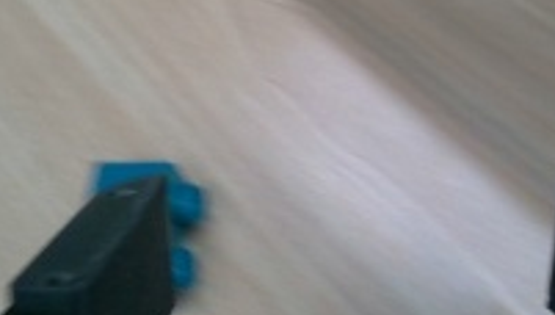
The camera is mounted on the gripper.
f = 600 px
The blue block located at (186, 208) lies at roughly 5.5 inches from the camera.
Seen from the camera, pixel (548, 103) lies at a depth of 5.7 inches.
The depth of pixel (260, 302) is 5.3 inches.
